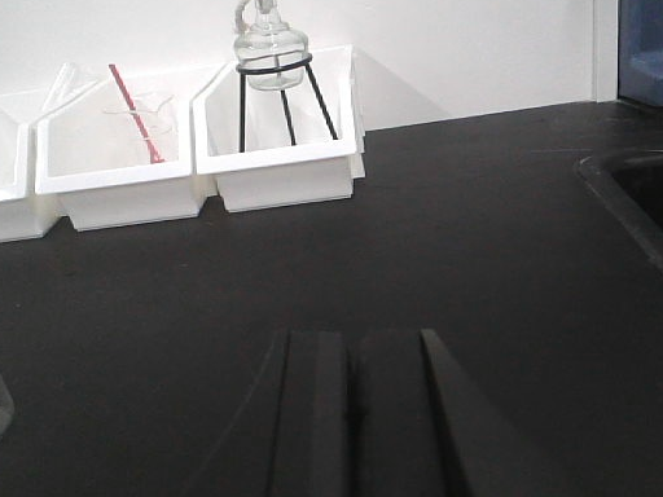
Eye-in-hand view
Input: By how much does the camera's distance to the spot at pixel (122, 143) exceed its distance to the spot at pixel (439, 192)? No need to be exact.
Output: 0.12m
Input: By how much does the camera's distance to the spot at pixel (409, 8) exceed its distance to the spot at pixel (383, 285)? No need to be exact.
Output: 0.26m
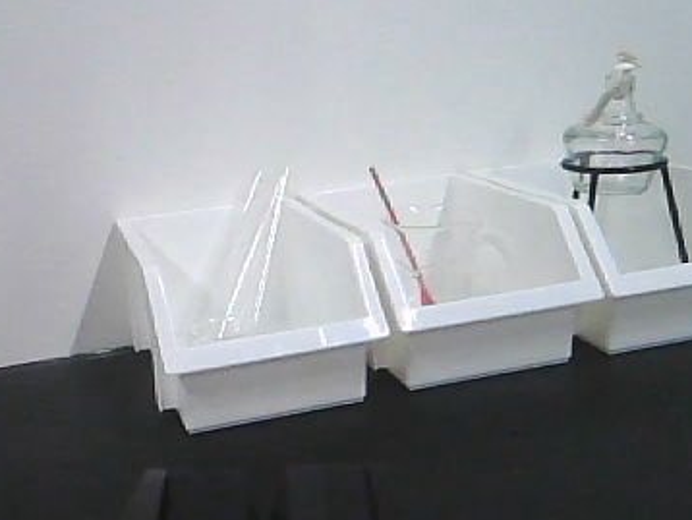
Input: By how much does the camera's distance to the spot at pixel (219, 173) exceed its distance to the spot at pixel (335, 381)? No need to be exact.
Output: 0.16m
